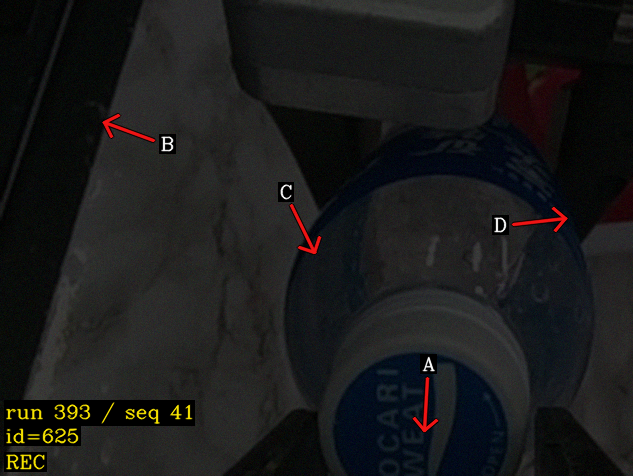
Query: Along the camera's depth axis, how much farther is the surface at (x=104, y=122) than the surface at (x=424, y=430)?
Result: 38.9 centimeters
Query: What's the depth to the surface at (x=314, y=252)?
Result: 17.8 centimeters
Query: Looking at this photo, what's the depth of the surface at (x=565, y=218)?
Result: 18.4 centimeters
